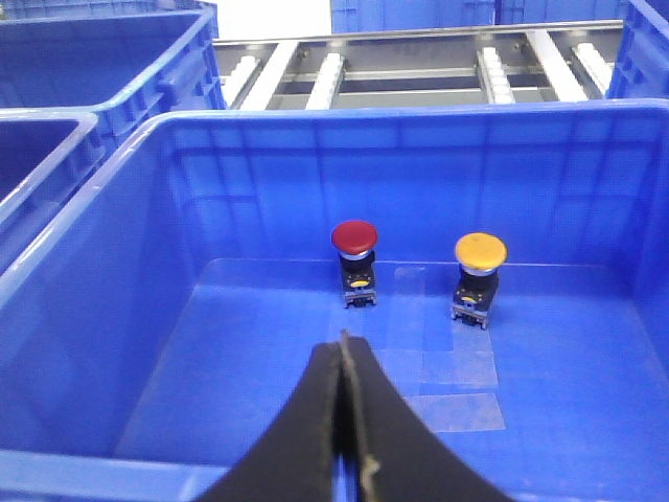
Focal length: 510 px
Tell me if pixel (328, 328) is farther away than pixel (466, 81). no
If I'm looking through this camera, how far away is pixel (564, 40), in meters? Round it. 0.96 meters
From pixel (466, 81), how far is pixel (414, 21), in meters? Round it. 0.29 meters
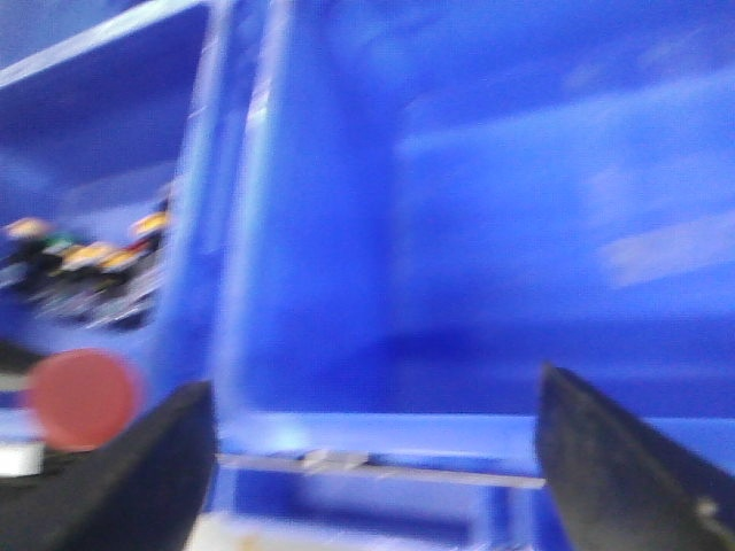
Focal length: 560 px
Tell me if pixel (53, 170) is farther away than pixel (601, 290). yes
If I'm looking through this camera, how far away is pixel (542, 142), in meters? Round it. 0.42 meters
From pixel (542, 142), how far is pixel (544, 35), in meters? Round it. 0.08 meters
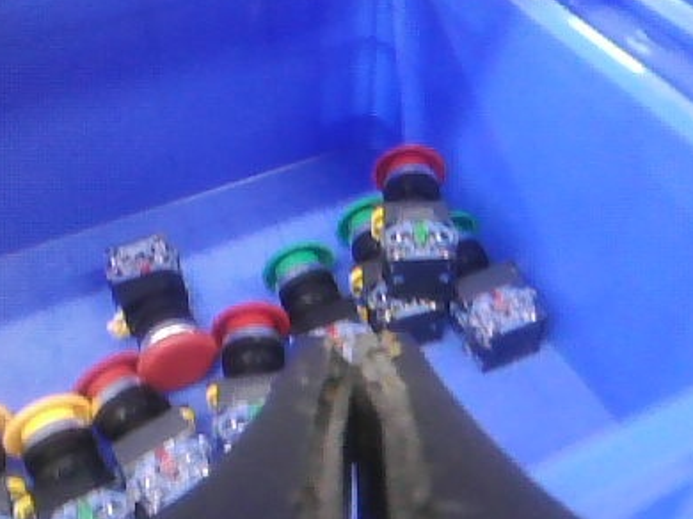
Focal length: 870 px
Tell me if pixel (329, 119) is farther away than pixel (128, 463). yes
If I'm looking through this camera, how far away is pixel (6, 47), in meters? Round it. 0.39 meters
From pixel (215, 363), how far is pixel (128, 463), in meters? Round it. 0.08 meters
